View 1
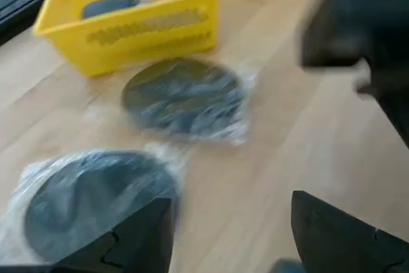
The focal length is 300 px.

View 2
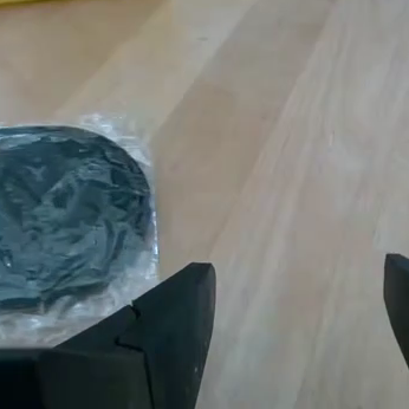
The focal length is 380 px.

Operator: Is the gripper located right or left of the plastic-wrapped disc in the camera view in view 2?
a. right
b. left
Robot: a.
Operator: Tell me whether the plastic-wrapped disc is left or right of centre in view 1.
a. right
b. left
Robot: b.
